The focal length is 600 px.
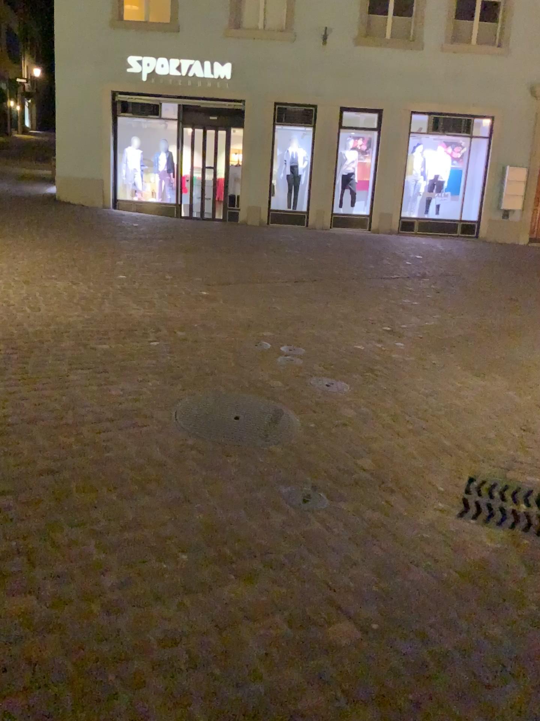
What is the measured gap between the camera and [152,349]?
431cm

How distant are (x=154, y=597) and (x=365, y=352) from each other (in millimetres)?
3192

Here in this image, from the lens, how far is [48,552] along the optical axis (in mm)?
2055

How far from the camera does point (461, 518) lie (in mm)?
2641

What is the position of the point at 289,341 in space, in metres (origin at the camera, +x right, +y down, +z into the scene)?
(0.17, -0.10, 4.88)

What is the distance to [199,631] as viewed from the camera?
1786mm

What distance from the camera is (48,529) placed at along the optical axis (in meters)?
2.17

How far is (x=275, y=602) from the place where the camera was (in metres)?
1.94

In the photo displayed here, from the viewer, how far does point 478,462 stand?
3219mm

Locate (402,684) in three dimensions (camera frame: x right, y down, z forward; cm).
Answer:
(37, 93, 166)

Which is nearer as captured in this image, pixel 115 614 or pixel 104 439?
pixel 115 614

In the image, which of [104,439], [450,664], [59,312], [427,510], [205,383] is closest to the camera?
[450,664]

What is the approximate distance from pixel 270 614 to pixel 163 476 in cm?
94

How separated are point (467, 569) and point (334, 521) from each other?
0.54 meters

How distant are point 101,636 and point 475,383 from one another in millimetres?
3337

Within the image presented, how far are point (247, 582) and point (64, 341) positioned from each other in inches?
109

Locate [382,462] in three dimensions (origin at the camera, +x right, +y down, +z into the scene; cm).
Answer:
(59, 56, 307)

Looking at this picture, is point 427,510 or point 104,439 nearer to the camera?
point 427,510

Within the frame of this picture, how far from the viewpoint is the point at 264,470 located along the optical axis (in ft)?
9.31

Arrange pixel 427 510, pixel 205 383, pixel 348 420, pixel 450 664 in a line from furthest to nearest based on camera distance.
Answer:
pixel 205 383, pixel 348 420, pixel 427 510, pixel 450 664

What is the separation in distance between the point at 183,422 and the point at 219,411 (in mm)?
278

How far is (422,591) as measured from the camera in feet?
6.82

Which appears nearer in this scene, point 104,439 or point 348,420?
point 104,439
